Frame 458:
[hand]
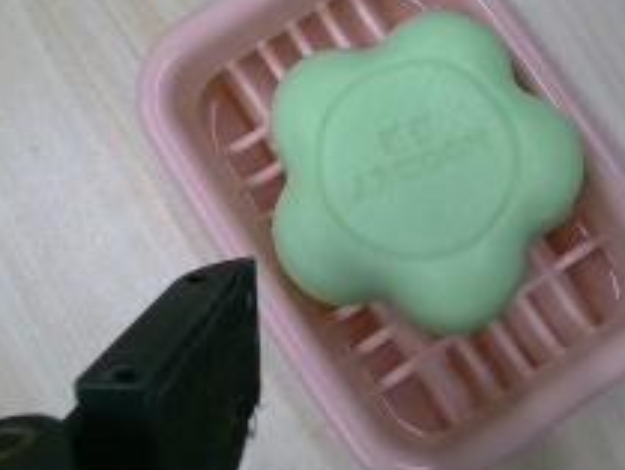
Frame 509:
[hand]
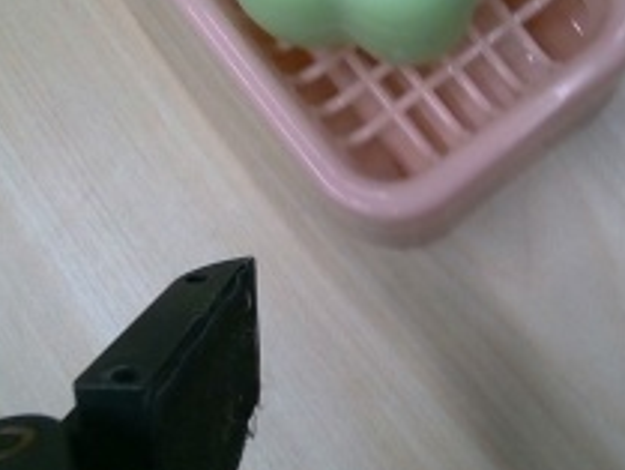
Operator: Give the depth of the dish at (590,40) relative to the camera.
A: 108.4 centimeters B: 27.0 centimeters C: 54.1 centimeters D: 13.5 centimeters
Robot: D
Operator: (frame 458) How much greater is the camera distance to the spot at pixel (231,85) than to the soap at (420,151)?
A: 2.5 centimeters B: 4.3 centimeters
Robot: B
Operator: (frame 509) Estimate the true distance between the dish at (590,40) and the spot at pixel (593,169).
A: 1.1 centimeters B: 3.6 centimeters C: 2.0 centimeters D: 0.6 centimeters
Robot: B
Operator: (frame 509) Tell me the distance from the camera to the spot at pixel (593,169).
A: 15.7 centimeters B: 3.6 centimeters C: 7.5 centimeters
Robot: A
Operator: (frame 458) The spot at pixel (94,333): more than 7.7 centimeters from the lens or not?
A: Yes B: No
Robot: A
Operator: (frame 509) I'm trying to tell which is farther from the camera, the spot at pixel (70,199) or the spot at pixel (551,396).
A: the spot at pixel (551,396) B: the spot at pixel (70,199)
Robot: B
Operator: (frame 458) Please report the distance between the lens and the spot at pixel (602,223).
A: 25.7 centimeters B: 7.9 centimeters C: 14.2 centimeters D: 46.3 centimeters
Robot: C
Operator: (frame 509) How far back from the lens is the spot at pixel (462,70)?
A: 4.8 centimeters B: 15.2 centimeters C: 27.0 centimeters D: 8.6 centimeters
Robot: B
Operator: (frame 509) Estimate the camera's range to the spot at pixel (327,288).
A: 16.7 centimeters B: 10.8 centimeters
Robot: A
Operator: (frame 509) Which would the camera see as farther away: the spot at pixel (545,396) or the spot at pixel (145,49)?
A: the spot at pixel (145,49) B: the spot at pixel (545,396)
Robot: A
